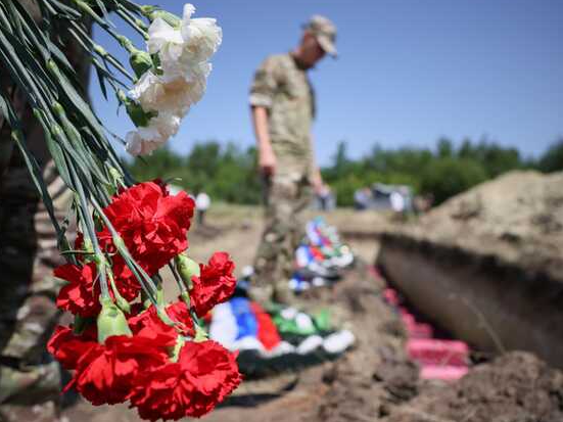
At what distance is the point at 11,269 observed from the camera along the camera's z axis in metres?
1.35

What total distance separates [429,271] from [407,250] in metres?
1.01

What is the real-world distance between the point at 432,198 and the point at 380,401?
22536 mm

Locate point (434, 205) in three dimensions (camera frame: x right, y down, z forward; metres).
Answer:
(7.82, -0.26, 22.78)

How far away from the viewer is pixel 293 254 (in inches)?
138

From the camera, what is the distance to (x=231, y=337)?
8.15ft

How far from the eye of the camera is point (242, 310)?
8.99ft

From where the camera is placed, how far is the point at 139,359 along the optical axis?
522 millimetres

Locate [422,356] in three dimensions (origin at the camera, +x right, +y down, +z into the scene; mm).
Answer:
(930, 957, 2925)

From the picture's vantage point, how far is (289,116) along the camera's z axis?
11.9ft

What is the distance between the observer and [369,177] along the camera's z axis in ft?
176

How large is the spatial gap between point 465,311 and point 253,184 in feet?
125

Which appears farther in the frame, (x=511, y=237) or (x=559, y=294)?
(x=511, y=237)

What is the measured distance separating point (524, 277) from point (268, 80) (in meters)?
2.25

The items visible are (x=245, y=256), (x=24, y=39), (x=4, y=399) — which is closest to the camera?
(x=24, y=39)

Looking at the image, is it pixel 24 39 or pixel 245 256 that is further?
pixel 245 256

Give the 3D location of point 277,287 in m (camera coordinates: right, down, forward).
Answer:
(-0.03, 0.58, 3.37)

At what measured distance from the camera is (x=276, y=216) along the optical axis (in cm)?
337

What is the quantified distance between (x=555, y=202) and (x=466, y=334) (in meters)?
2.44

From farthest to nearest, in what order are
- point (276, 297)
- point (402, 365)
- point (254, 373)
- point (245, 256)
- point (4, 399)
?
point (245, 256) → point (276, 297) → point (254, 373) → point (402, 365) → point (4, 399)

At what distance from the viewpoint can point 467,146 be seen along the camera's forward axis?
60.0 meters

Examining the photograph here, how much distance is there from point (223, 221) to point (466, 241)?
11190mm

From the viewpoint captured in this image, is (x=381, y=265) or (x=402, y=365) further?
(x=381, y=265)
